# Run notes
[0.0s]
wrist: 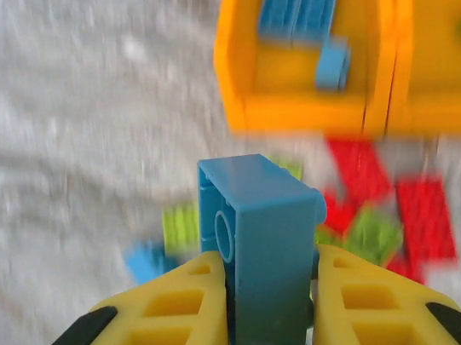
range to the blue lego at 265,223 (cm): 6.9
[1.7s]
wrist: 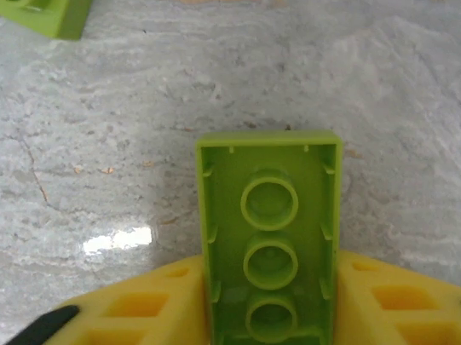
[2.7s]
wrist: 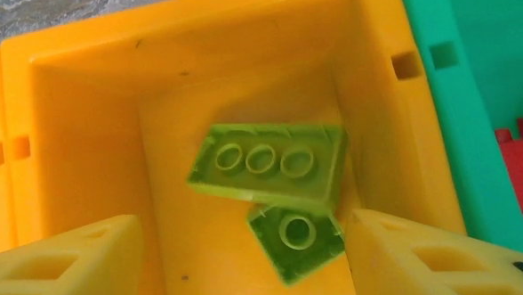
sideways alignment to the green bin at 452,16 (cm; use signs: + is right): 5.5
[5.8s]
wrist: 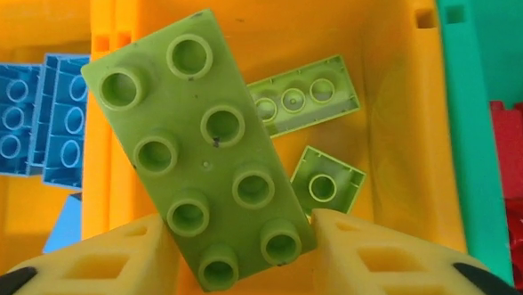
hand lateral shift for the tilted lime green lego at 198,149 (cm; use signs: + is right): -1.1
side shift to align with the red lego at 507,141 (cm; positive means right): 11.6
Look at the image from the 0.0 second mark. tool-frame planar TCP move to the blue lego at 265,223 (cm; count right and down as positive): -0.1, -2.7
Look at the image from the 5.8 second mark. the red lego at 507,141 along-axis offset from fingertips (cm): 5.7
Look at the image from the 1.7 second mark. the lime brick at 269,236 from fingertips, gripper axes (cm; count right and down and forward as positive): 0.0, -1.6, -0.5
